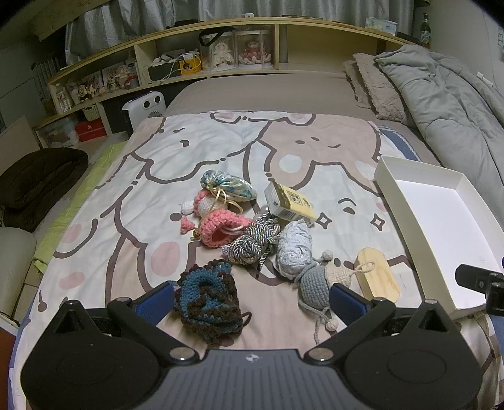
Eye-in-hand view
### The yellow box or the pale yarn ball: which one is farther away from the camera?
The yellow box, I'd say.

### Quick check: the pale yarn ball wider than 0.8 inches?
yes

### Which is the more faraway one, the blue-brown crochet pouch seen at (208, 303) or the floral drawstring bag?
the floral drawstring bag

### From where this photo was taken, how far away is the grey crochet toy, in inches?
Around 9.7 inches.

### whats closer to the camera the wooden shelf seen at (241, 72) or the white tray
Closer: the white tray

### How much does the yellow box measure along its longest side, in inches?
Approximately 3.5 inches.

